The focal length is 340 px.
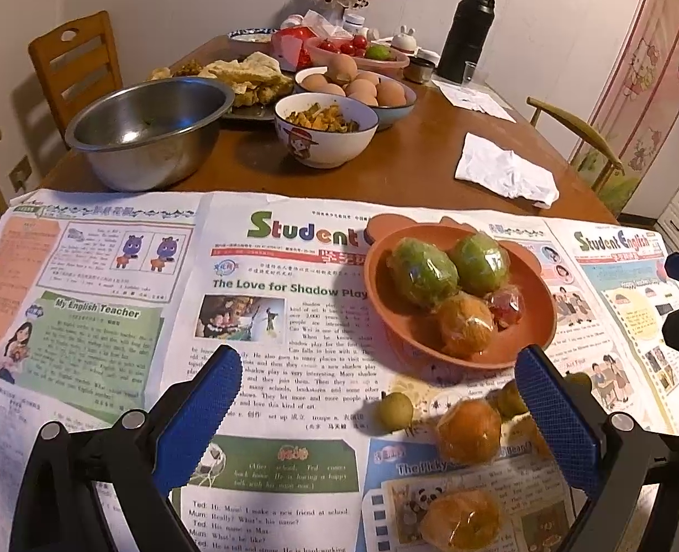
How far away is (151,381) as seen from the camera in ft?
0.592

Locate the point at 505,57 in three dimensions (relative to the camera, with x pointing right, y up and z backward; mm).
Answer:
(636, 863, -1024)

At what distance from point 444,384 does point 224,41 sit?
0.981m

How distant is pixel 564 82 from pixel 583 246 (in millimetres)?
1331

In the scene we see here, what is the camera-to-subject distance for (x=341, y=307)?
23.9 cm

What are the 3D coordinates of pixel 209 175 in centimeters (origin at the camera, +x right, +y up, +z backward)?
(-13.8, 10.2, -32.7)

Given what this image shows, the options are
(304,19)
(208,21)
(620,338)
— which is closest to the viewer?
(620,338)

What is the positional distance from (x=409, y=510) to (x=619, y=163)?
124.8cm

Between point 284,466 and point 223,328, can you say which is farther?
point 223,328

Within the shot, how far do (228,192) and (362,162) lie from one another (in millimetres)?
167

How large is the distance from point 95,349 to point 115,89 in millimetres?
1179

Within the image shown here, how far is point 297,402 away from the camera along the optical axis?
0.190 metres

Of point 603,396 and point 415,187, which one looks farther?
point 415,187

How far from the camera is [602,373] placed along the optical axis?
22.2cm

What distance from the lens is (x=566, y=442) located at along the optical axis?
67 millimetres

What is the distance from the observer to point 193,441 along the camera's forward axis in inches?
3.08

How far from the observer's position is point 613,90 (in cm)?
111.1

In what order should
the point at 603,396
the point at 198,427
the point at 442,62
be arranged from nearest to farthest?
the point at 198,427
the point at 603,396
the point at 442,62

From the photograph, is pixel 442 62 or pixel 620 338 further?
pixel 442 62

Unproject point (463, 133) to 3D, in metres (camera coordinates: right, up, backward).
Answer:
(0.203, 0.238, -0.505)

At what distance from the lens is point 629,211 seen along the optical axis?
186.2 centimetres

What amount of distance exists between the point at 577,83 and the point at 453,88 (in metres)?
1.008

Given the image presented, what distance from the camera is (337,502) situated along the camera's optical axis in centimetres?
15.4
